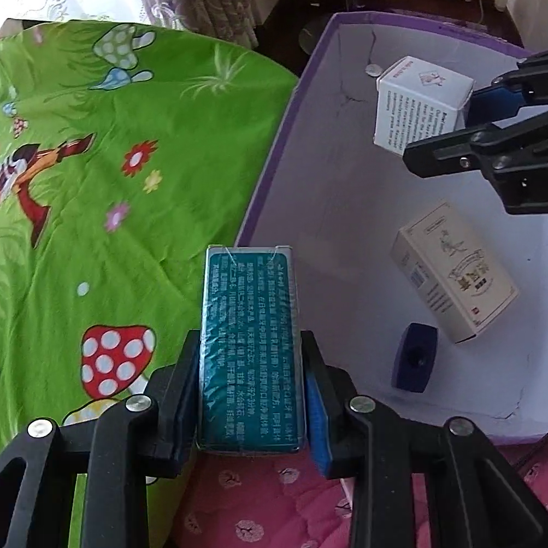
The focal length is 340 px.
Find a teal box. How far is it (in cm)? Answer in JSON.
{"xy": [251, 349], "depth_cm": 9.6}
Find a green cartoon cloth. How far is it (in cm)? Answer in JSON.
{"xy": [62, 212], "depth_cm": 25.1}
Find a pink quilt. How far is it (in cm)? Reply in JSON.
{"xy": [281, 518], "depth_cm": 16.5}
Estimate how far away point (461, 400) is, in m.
0.211
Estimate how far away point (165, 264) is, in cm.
20.1
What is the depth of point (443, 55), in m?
0.242
